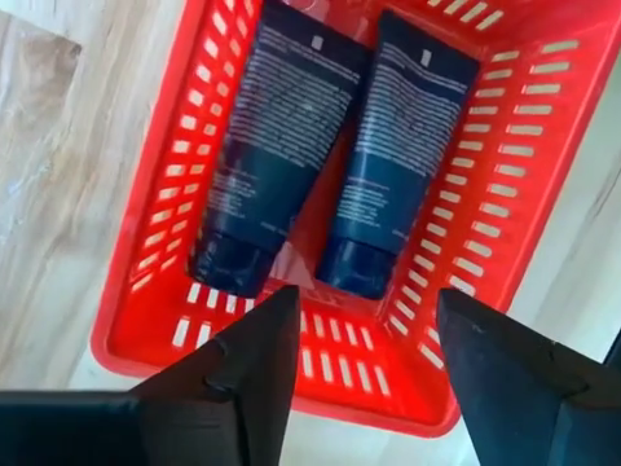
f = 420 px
- depth of the red tray @ column 520, row 220: 13.3 cm
- foreground pick, the spot at column 47, row 82 vs the spot at column 584, row 44: the spot at column 584, row 44
- the spot at column 154, row 268 depth estimate: 13.2 cm
- depth at the spot at column 220, row 322: 15.2 cm
- the spot at column 22, row 374 camera range: 17.2 cm
- camera range to the spot at column 293, row 244: 17.4 cm
